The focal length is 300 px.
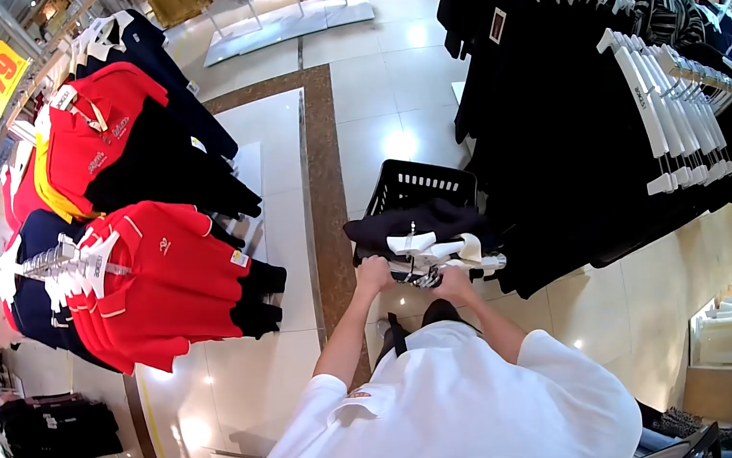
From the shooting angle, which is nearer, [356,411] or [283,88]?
[356,411]

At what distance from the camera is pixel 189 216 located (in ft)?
2.408

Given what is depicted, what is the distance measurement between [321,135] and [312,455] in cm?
171.0

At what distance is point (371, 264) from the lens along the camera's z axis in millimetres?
661

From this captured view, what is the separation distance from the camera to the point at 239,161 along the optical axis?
173.9 centimetres

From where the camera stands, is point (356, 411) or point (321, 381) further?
point (321, 381)

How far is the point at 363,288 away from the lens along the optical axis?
0.585m

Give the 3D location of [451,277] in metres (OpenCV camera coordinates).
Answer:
(0.192, 0.110, 0.640)

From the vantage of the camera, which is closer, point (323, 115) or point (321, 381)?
point (321, 381)

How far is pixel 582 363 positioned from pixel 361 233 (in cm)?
67.6

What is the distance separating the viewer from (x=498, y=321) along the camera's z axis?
0.486m

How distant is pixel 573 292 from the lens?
1369 mm

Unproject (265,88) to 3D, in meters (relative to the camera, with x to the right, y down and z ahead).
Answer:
(-0.720, -0.994, 1.852)

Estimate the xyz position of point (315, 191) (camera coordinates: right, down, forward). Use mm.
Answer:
(-281, -212, 1638)

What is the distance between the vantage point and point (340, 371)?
0.421 metres

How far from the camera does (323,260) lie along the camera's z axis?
1543 millimetres

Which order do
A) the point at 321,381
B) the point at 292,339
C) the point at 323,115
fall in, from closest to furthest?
the point at 321,381
the point at 292,339
the point at 323,115

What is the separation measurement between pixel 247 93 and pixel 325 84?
594 mm

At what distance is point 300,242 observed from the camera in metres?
1.556

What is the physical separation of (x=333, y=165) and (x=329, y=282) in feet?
2.155

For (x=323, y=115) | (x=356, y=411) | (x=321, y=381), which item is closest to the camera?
(x=356, y=411)

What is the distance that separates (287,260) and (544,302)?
4.595 ft

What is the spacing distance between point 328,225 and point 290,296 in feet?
1.424
